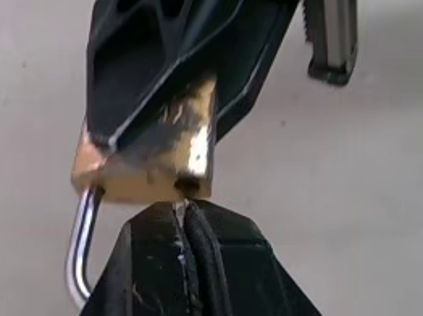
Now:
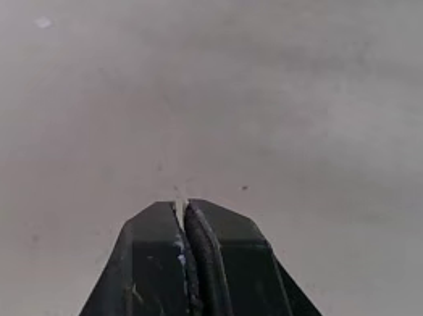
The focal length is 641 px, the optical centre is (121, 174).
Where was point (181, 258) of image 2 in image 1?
on the gripper
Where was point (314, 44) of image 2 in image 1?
hidden
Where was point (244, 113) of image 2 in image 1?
hidden
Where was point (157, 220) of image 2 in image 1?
on the gripper
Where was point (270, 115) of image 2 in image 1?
hidden
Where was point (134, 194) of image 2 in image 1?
out of view
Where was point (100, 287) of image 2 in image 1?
on the gripper
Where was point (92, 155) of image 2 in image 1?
out of view
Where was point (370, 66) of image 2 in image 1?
hidden
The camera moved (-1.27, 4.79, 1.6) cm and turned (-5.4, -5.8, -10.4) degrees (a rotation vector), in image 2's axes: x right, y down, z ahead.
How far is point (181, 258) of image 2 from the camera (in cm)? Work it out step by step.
In image 1: it moves with the camera, so can't triangulate
Depth by eye ≈ 7.6 cm
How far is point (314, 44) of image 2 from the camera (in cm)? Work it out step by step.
In image 1: hidden, so can't triangulate
Depth by eye ≈ 23.0 cm
